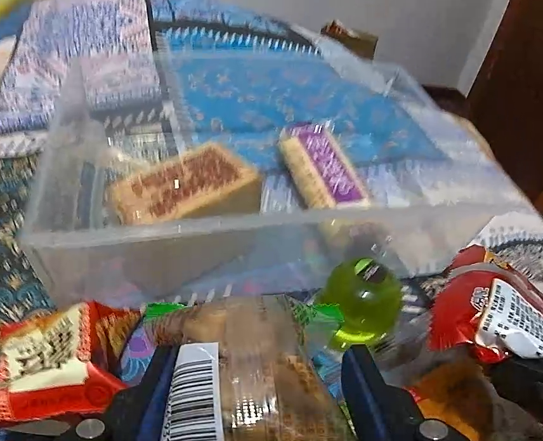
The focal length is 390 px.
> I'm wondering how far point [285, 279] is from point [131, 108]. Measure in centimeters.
20.5
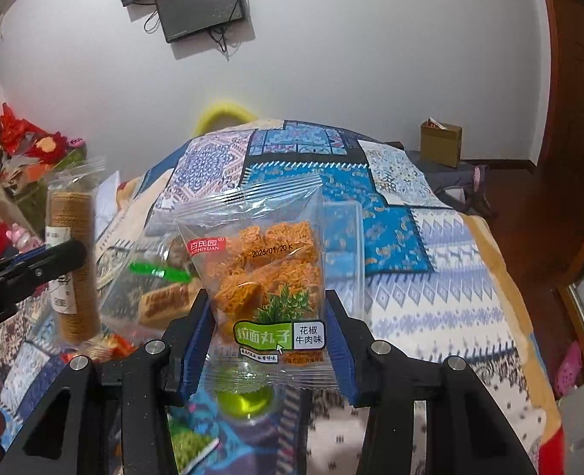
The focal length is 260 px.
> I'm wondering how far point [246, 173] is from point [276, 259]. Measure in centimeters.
37.5
